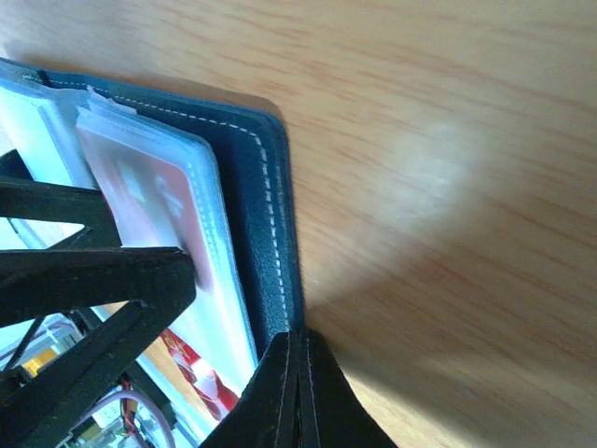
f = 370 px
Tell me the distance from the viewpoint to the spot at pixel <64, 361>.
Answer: 83mm
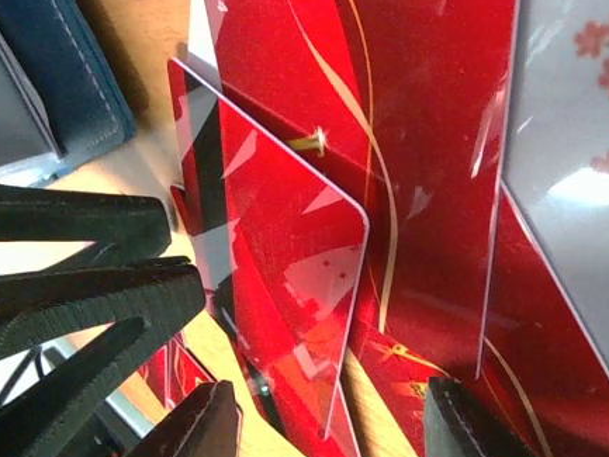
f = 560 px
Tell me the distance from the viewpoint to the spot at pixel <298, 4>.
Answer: 75mm
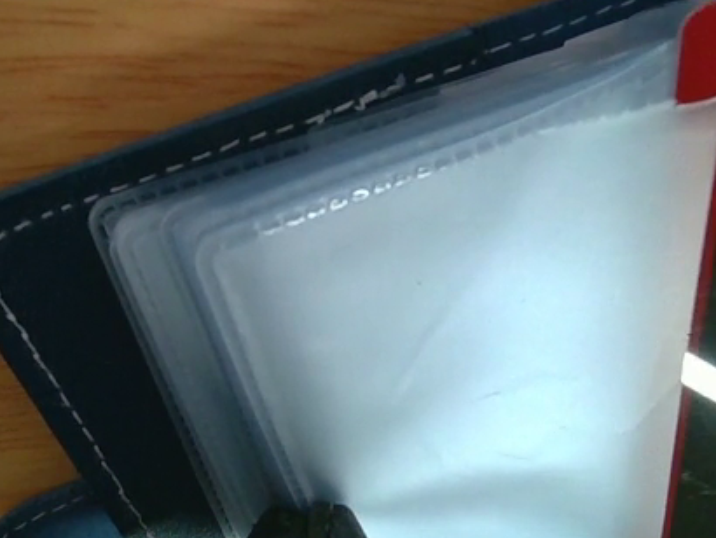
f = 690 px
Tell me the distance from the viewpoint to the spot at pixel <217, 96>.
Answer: 69mm
